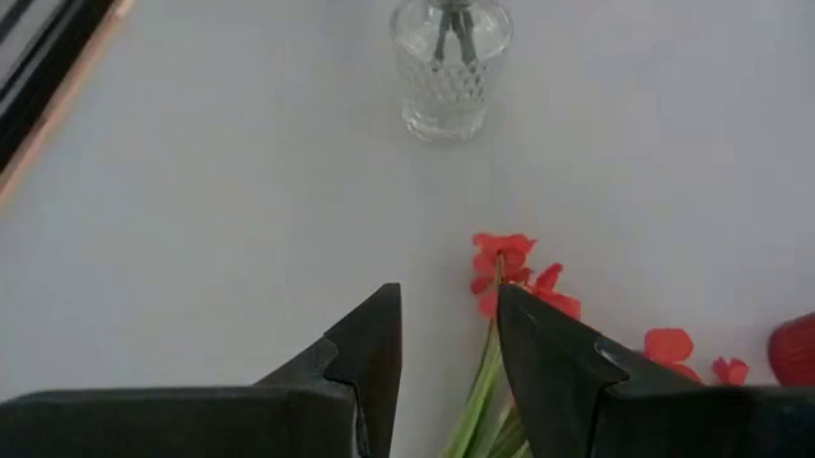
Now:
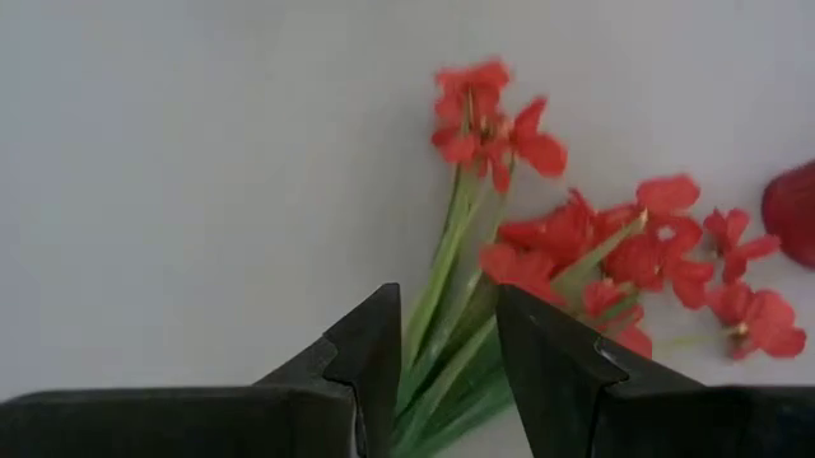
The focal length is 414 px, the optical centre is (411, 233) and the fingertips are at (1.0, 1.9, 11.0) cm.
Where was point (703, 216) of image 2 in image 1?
[707, 363]
